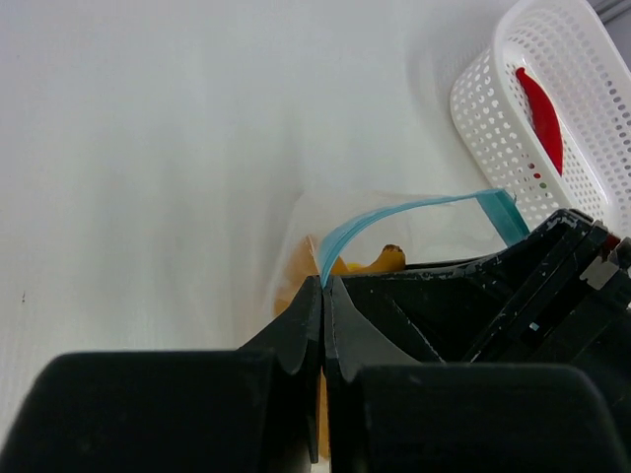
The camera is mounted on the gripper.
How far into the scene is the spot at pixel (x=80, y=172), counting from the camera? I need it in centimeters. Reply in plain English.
Seen from the camera, the spot at pixel (x=80, y=172) lies at a depth of 25.3 centimeters.

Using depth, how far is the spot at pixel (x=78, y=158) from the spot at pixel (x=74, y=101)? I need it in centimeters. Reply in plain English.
The Euclidean distance from the spot at pixel (x=78, y=158) to the spot at pixel (x=74, y=101) measures 4.1 centimeters.

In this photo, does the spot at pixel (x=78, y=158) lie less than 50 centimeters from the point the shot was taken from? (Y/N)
Y

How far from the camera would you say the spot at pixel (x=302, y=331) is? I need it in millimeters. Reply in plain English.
Along the camera's viewing axis, the spot at pixel (x=302, y=331) is 91 millimeters out.

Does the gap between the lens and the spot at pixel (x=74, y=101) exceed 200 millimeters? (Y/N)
Y

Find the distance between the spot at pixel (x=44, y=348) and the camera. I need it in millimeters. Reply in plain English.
The estimated depth of the spot at pixel (x=44, y=348) from the camera is 228 millimeters.

